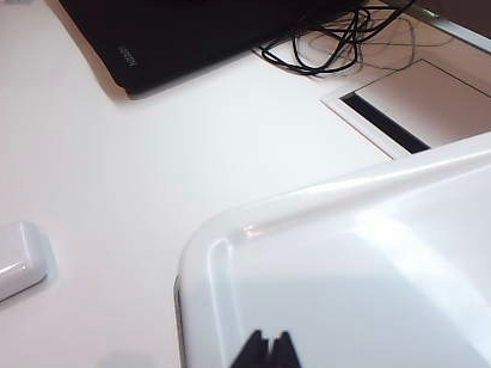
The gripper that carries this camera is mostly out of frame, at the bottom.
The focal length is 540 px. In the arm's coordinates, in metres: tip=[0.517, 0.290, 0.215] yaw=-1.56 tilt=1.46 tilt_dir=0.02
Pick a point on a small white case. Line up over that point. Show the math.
Small white case: at (8, 259)
Where the gripper would land: below the image
Gap right in the image ≈ -0.208 m
Gap up in the image ≈ 0.171 m
Image right, in the arm's axes = (cos(yaw), sin(yaw)) = (cos(-1.56), sin(-1.56)) = (0.011, -1.000)
Image up, in the arm's axes = (-sin(yaw), cos(yaw)) = (1.000, 0.011)
Move = gap right · image right + gap up · image up = -0.208 · (0.011, -1.000) + 0.171 · (1.000, 0.011) = (0.169, 0.210) m
Target = tip + move = (0.517, 0.290) + (0.169, 0.210) = (0.686, 0.500) m
Distance to move = √(0.169² + 0.210²) = 0.270 m
Lined up before moving (within 0.02 m)? 0.270 ≥ 0.02, so no
